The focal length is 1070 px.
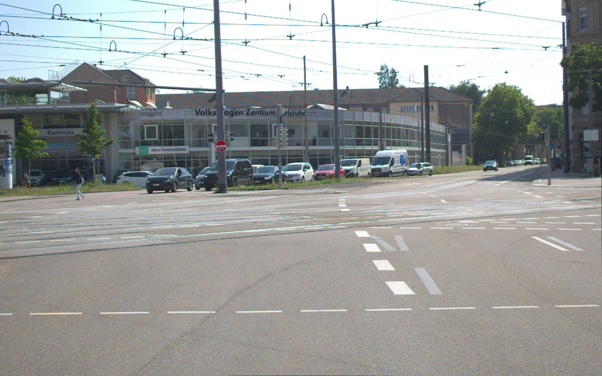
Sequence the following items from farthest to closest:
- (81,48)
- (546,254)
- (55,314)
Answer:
(81,48) → (546,254) → (55,314)

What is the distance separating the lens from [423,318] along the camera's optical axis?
1098 cm

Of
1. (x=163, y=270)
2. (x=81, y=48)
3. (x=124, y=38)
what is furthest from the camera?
(x=81, y=48)

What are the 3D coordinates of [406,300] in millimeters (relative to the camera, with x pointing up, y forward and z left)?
(-1349, 12590, -1255)

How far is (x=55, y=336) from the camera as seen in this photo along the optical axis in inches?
386

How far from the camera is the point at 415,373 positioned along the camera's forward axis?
7964mm

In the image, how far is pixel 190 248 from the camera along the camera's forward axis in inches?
752

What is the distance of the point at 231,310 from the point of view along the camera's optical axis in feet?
37.8

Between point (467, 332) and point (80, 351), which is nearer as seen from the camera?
point (80, 351)

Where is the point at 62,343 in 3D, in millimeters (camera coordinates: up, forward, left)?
(-1374, 9327, 2049)

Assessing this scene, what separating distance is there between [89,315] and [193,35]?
2203 cm

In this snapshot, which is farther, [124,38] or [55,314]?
[124,38]

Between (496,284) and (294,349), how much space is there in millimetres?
5600

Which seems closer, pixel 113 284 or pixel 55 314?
pixel 55 314

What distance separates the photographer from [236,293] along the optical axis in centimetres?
1322

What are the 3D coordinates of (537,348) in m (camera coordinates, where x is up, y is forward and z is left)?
(-1.37, 9.03, -2.00)

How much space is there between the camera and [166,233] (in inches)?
922

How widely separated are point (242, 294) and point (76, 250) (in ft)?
21.5

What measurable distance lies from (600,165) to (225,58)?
3206 cm

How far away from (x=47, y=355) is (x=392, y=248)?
36.5 feet

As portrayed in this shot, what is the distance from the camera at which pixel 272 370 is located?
8022mm

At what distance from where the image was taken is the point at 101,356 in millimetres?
8676

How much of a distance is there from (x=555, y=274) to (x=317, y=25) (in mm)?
16609
